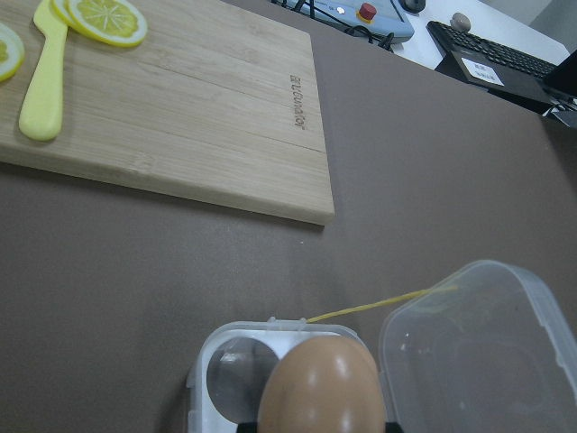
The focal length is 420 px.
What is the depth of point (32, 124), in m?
0.246
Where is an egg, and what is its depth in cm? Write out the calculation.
Position in the image: (323, 388)
Edge pixels: (266, 384), (379, 384)
Size in the image = 379 - 266 = 113 px
Physical size ≈ 4.2 cm
Depth = focal length × physical size / size in the image = 420 × 4.2 / 113 = 15.6 cm
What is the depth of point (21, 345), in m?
0.206
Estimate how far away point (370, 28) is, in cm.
72.8
